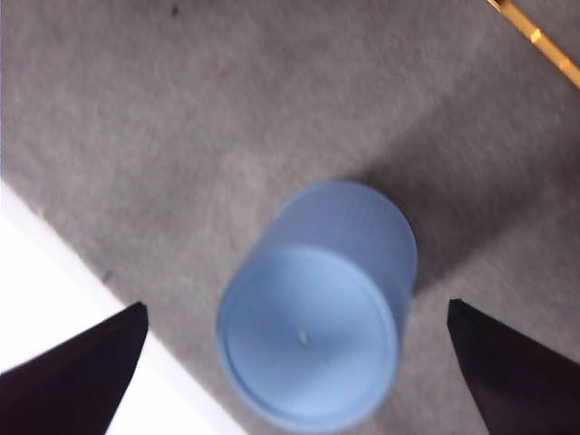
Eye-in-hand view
1. How far does the camera sit from the point at (43,208)?
(1) 87.9 cm
(2) 25.8 cm
(3) 58.4 cm
(4) 38.8 cm
2
2. Between the point at (307,397) and the point at (197,139), which is nearer the lens?
(1) the point at (307,397)
(2) the point at (197,139)
1
3. I'm trying to figure out if the point at (484,251) or the cupholder at (313,326) is closer to the camera. Which?
(1) the point at (484,251)
(2) the cupholder at (313,326)
2
4. The point at (509,348) vs the point at (332,226), which is nearer the lens?
(1) the point at (509,348)
(2) the point at (332,226)
1
5. What distance is the point at (162,313) from the camera at?
(1) 45.1 cm
(2) 25.1 cm
2
6. What's the straight distance from the point at (43,208) over to the point at (332,226)?
(1) 10.9 cm
(2) 20.9 cm
(3) 40.0 cm
2
7. How far apart, point to point, are the cupholder at (313,326) and the point at (484,251)?
(1) 40.9 cm
(2) 13.0 cm
(3) 23.1 cm
2
